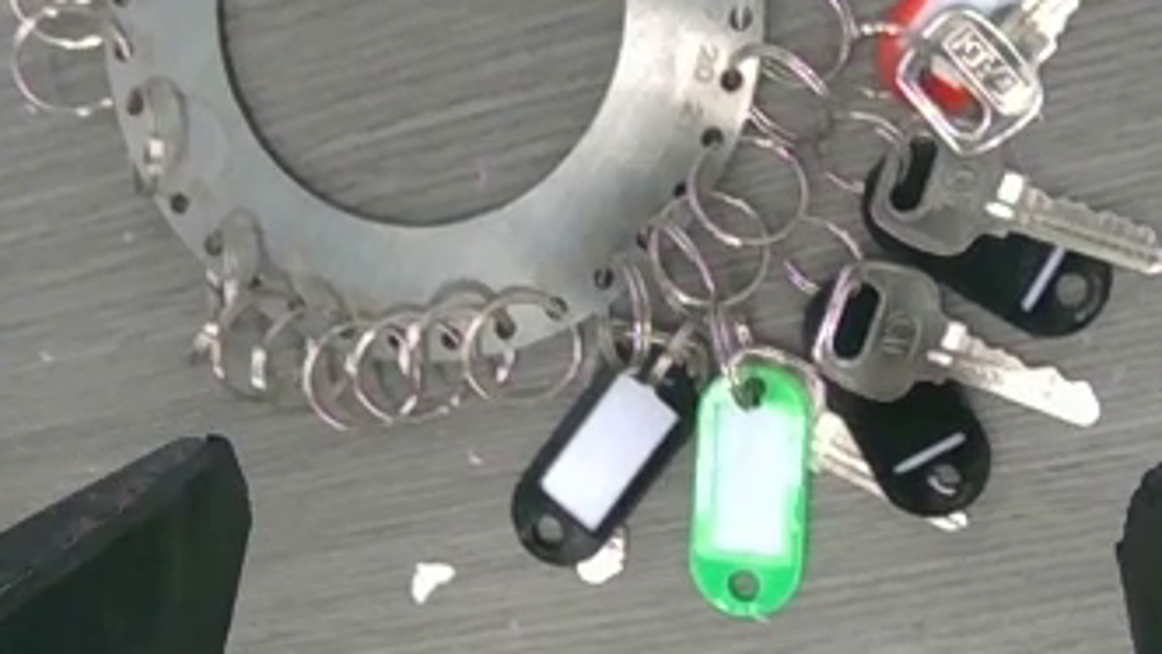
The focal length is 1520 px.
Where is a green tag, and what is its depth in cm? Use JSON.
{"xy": [750, 431], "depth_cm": 28.5}
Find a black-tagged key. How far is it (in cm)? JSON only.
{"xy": [628, 428], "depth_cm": 29.1}
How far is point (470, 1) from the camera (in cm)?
29.7
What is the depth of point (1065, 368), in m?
0.277
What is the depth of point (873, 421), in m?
0.284
